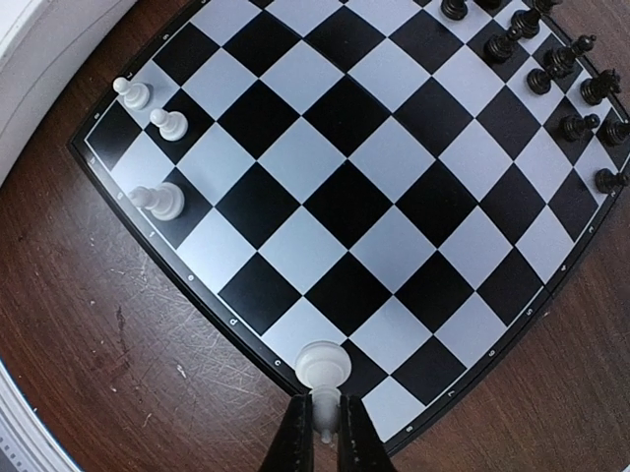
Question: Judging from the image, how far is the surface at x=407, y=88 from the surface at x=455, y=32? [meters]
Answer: Close to 0.049 meters.

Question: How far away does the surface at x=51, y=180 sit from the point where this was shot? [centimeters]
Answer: About 18.3 centimeters from the camera.

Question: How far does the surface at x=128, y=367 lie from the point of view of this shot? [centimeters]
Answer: It's 18.6 centimeters away.

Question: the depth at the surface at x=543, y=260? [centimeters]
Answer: Maybe 15.8 centimeters.

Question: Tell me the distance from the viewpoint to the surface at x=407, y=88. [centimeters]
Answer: Looks like 15.6 centimeters.

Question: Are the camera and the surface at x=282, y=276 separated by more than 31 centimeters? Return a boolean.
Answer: False

